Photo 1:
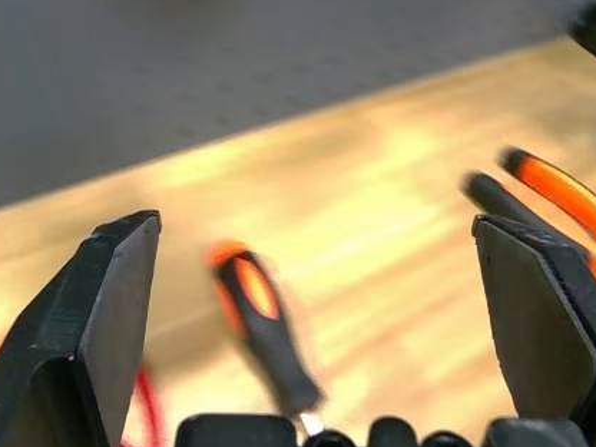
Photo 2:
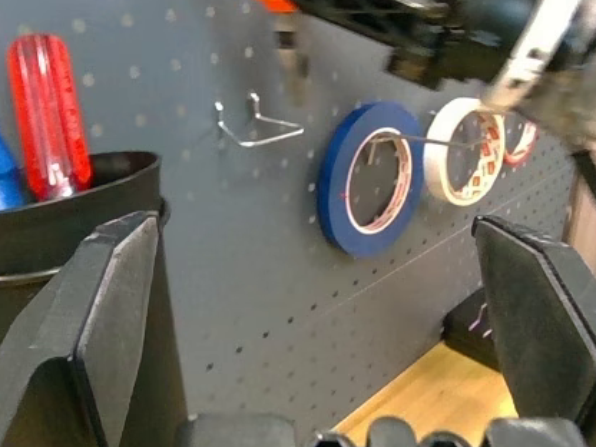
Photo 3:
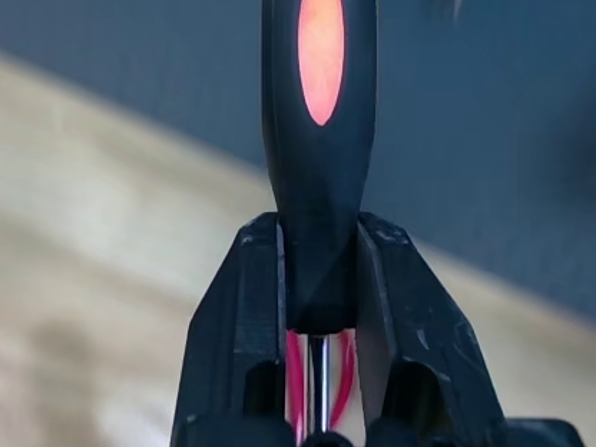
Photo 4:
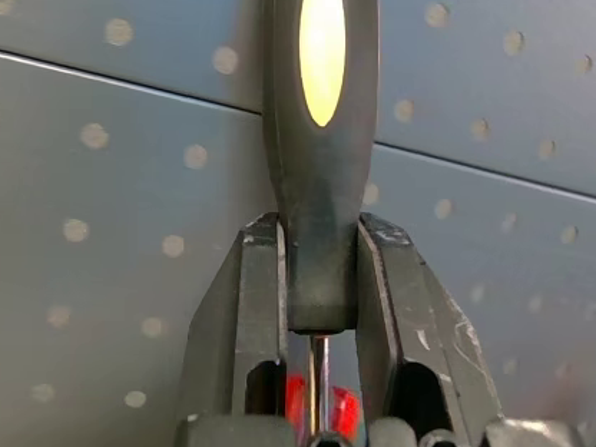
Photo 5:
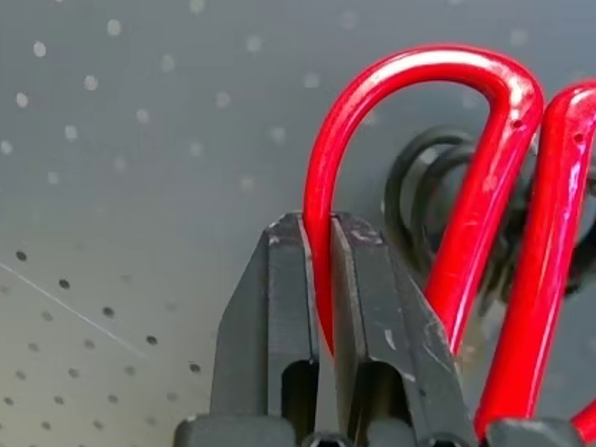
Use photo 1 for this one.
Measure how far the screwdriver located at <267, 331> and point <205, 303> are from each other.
Around 3.9 cm
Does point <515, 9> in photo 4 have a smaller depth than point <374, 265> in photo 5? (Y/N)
N
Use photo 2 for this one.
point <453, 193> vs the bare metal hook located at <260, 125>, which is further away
Point <453, 193>
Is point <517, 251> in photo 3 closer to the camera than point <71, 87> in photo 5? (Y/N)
N
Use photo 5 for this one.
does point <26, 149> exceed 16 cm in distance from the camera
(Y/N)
Y
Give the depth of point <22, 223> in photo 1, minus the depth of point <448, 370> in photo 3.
20.0 cm
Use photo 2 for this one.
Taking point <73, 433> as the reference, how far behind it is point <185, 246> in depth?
Around 24.1 cm
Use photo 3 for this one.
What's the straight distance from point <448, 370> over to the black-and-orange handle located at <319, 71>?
Around 6.1 cm
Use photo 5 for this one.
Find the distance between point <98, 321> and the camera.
Around 26.0 cm
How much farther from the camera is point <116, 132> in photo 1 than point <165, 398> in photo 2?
8.1 cm
